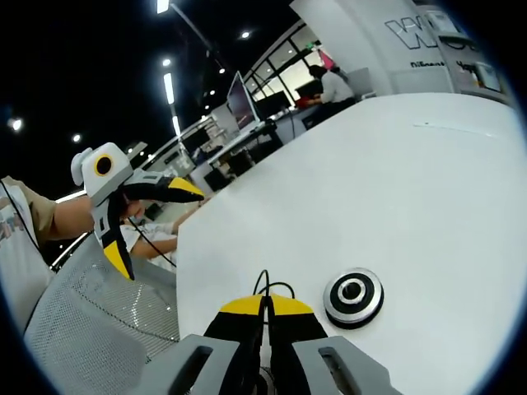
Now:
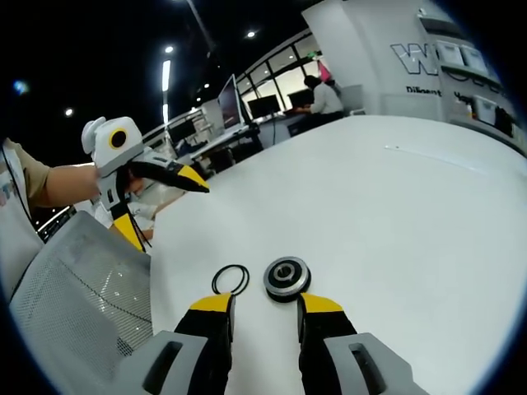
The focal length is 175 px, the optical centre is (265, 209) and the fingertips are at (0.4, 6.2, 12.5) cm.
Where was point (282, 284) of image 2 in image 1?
[349, 308]
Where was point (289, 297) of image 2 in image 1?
[357, 324]
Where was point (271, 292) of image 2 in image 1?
[334, 317]
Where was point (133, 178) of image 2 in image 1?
[129, 202]
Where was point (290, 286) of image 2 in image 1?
[360, 311]
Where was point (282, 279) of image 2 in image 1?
[349, 301]
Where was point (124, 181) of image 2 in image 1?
[119, 207]
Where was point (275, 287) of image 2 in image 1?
[340, 312]
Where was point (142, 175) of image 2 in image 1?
[137, 197]
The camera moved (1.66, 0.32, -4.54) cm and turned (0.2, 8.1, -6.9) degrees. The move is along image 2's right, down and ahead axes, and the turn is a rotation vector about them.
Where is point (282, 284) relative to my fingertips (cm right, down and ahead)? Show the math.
In image 1: (349, 308)
Lens distortion: too large to triangulate
Estimated depth ≈ 13.9 cm
Right of the camera ≈ 1.4 cm
Down from the camera ≈ 6.4 cm
From the fingertips = (right, down, depth) − fingertips = (1.4, 6.4, 13.9) − (0.4, 6.2, 12.5) = (1.0, 0.2, 1.4) cm
Would the fingertips close on that exact spot? maybe
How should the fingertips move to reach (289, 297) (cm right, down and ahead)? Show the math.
In image 1: (357, 324)
Lens distortion: too large to triangulate
Estimated depth ≈ 13.5 cm
Right of the camera ≈ 2.0 cm
Down from the camera ≈ 7.5 cm
From the fingertips = (right, down, depth) − fingertips = (2.0, 7.5, 13.5) − (0.4, 6.2, 12.5) = (1.6, 1.3, 1.0) cm
Would the fingertips close on that exact spot? maybe
